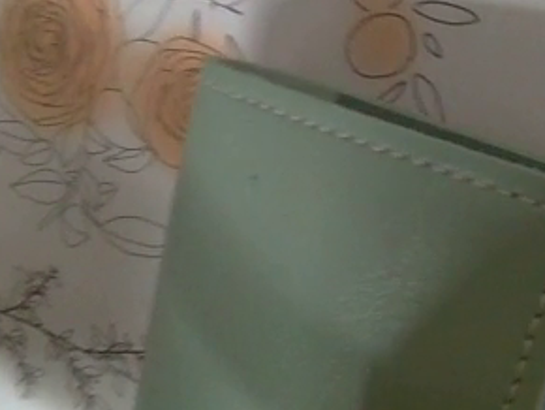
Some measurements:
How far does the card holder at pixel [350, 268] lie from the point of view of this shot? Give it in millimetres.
approximately 101mm
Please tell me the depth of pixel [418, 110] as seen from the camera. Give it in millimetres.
approximately 121mm
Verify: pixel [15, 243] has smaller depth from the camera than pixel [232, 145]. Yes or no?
no
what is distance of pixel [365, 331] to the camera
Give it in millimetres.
approximately 100mm
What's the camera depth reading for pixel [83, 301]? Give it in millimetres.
approximately 169mm
